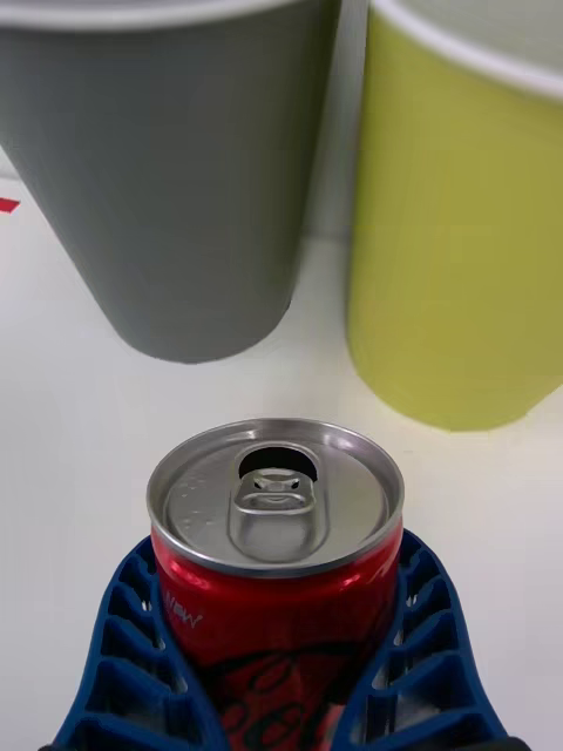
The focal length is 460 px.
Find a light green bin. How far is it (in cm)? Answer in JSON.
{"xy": [459, 236], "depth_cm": 18.3}
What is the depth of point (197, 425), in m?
0.317
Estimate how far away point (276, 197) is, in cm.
24.5
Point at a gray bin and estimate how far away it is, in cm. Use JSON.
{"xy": [176, 177], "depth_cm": 20.5}
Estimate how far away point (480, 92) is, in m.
0.139
